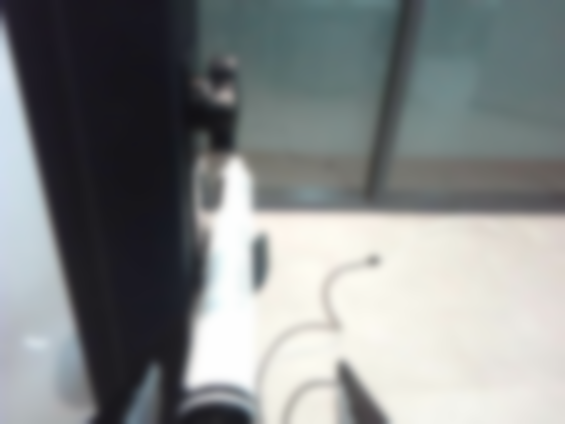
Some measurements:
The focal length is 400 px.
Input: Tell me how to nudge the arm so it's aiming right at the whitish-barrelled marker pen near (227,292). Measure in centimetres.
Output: 0.8 cm to the left and 0.6 cm up, roughly.
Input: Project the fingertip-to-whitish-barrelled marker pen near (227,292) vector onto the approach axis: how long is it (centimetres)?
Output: Roughly 1.9 cm ahead of the tips.
